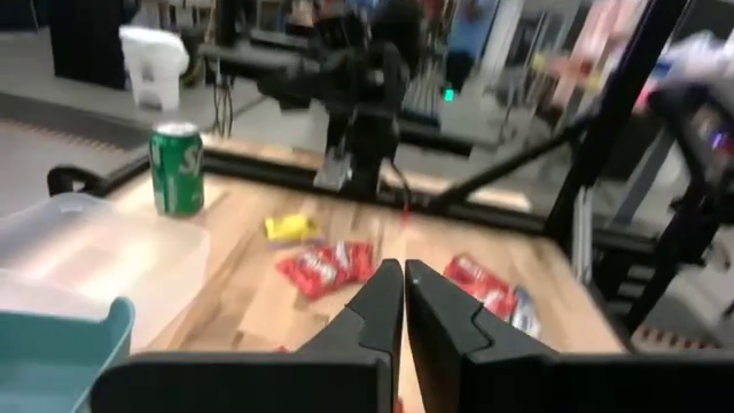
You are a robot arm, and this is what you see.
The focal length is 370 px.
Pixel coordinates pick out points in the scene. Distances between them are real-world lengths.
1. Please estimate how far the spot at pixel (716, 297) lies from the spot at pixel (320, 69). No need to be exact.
2909mm
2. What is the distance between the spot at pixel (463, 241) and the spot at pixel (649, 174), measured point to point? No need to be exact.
2092mm
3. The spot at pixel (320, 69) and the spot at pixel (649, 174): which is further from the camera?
The spot at pixel (649, 174)
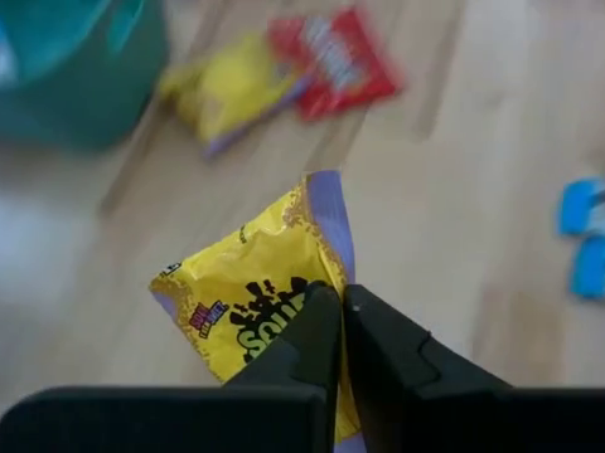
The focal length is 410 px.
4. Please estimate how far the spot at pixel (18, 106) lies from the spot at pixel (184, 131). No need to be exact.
89mm
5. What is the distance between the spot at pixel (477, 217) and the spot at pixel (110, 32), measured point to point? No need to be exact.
223mm
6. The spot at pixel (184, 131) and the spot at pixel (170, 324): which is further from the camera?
The spot at pixel (184, 131)
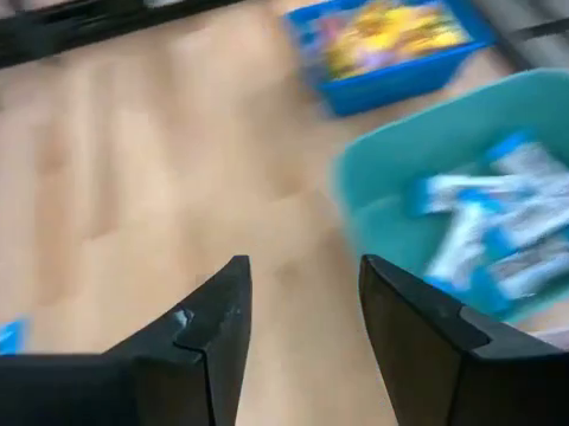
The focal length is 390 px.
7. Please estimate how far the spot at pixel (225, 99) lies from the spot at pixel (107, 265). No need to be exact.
202mm
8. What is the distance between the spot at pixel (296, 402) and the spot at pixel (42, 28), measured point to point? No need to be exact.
502mm
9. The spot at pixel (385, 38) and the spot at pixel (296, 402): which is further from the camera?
The spot at pixel (385, 38)
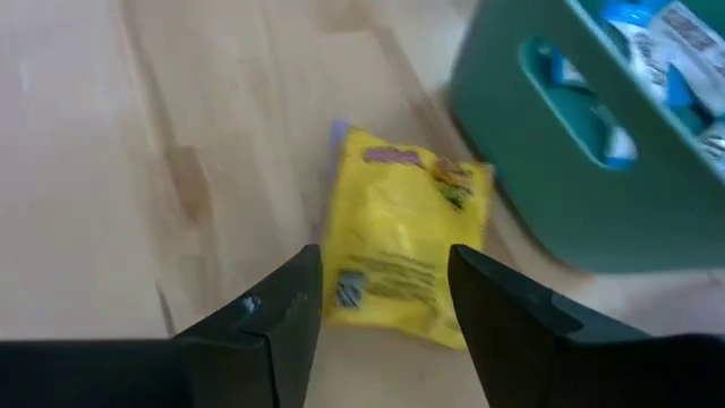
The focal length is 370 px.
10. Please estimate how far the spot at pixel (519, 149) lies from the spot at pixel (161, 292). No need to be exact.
136mm
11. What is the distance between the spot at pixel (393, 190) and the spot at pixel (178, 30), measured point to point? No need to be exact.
121mm
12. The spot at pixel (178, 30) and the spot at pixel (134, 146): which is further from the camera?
The spot at pixel (178, 30)
